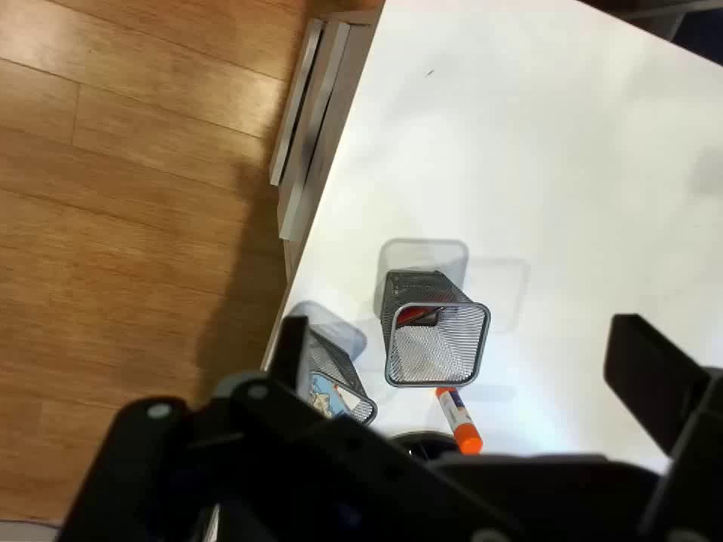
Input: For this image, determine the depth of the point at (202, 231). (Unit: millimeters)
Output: About 1300 millimeters from the camera.
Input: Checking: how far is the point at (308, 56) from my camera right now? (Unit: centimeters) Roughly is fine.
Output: I'd estimate 109 centimeters.
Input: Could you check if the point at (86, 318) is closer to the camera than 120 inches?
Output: yes
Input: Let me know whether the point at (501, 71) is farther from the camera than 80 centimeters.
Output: no
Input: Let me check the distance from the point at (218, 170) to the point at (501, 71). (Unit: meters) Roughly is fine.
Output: Around 0.84 meters.
